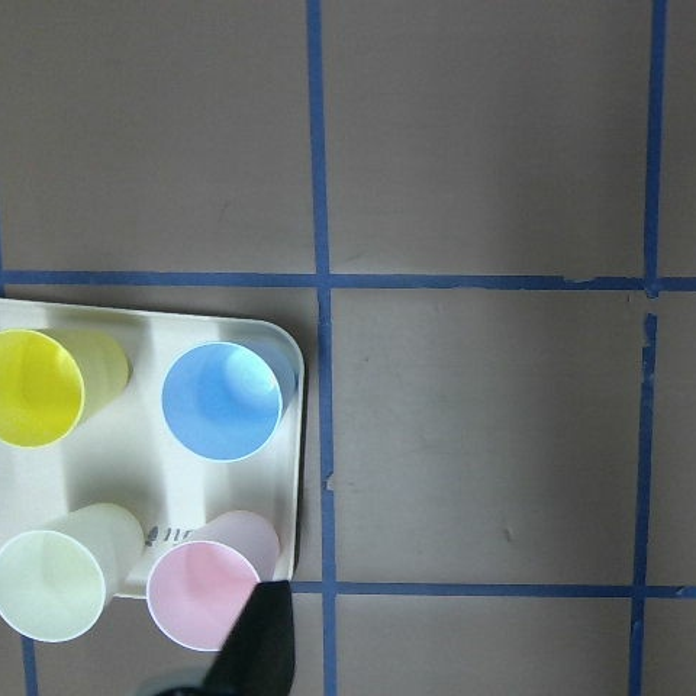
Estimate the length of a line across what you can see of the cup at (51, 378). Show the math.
Actual span: about 7.4 cm
Opposite edges: (51, 329), (51, 442)
Apparent span = 442 - 329 = 113 px
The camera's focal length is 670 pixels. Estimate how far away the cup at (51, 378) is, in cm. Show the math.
Distance from the camera = focal length * actual span / apparent span = 670 * 7.4 / 113 = 43.9 cm
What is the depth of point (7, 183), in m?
0.485
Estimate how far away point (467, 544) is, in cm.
52.1
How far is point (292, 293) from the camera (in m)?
0.495
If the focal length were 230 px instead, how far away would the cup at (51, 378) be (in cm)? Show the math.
Distance from the camera = focal length * actual span / apparent span = 230 * 7.4 / 113 = 15.1 cm
